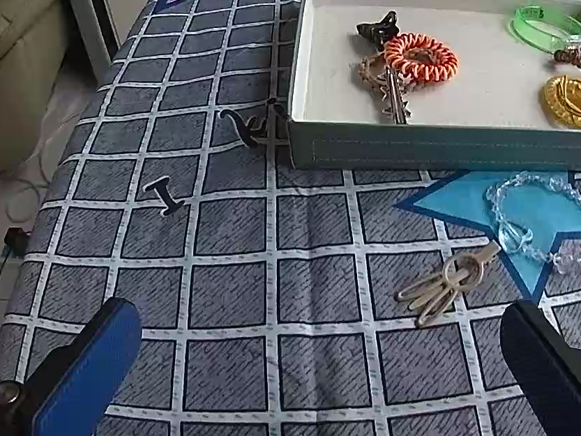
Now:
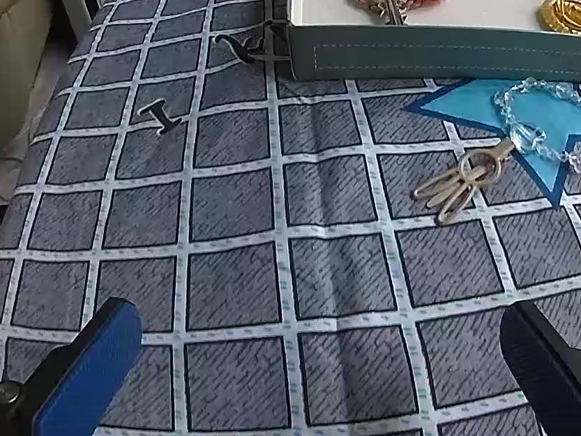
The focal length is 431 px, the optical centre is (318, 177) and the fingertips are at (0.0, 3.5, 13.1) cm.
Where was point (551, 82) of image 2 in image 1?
[545, 174]
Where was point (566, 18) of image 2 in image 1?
[568, 102]
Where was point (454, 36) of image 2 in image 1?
[451, 134]
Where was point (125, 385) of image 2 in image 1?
out of view
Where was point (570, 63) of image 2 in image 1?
[566, 155]
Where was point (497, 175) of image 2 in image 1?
[479, 278]
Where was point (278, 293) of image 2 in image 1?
[266, 385]
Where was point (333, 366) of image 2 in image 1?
out of view
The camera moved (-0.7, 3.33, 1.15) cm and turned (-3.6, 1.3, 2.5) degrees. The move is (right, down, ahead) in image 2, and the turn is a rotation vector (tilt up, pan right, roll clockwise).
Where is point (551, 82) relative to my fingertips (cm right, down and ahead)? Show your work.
Same point in image 1: (545, 174)
Lens distortion: too large to triangulate
Depth ≈ 22.5 cm
Right of the camera ≈ 13.8 cm
Down from the camera ≈ -5.6 cm
Offset = (right, down, depth) - fingertips = (13.8, -5.6, 22.5) - (0.0, 3.5, 13.1) = (13.8, -9.1, 9.4) cm
Is that point where the fingertips would close? no
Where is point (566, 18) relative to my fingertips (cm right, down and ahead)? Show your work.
Same point in image 1: (568, 102)
Lens distortion: too large to triangulate
Depth ≈ 24.0 cm
Right of the camera ≈ 16.6 cm
Down from the camera ≈ -10.7 cm
Offset = (right, down, depth) - fingertips = (16.6, -10.7, 24.0) - (0.0, 3.5, 13.1) = (16.6, -14.2, 10.9) cm
Is that point where the fingertips would close? no
